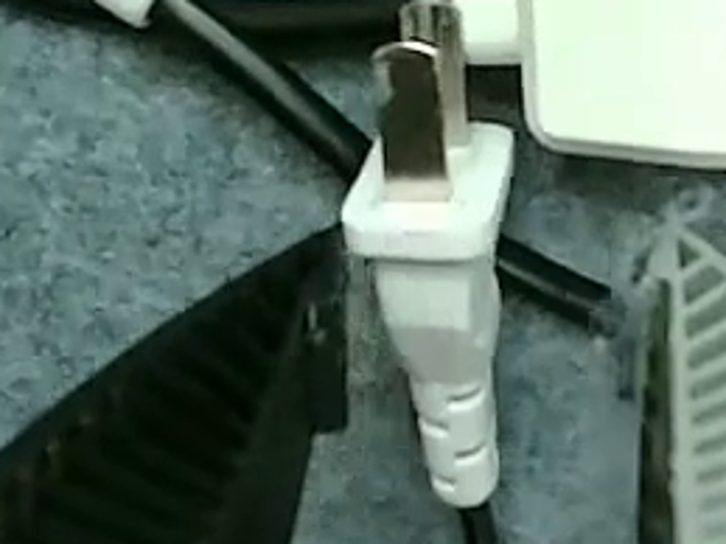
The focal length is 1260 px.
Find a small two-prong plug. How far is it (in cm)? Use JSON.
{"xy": [424, 206], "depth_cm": 12.0}
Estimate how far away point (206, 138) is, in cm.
15.2
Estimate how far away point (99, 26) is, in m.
0.153
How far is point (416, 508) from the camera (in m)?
0.155
